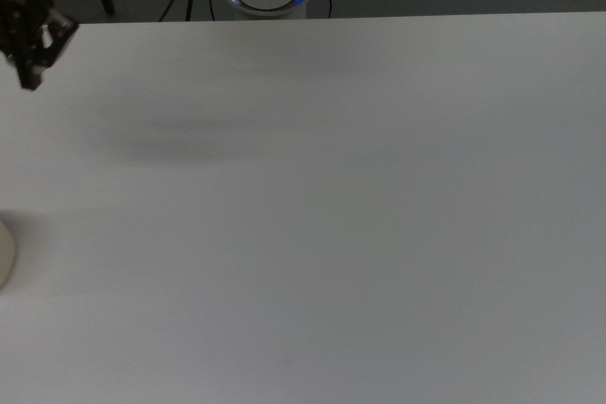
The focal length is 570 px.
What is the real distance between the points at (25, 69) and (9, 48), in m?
0.027
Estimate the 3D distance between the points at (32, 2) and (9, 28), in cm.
4.9
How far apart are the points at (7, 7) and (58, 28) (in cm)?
5.0
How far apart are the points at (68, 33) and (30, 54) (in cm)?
5.8
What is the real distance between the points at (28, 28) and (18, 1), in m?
0.029
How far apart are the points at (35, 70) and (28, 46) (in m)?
0.033
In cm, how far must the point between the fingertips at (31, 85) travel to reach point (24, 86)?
1.1
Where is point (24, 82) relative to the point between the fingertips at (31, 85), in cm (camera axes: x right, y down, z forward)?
-0.2, -0.1, -1.2
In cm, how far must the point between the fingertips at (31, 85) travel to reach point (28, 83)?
1.7
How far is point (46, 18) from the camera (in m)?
0.581
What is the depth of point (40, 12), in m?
0.573
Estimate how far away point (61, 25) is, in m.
0.589
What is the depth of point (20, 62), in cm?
63.0
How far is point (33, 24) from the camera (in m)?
0.584
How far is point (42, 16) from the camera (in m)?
0.576
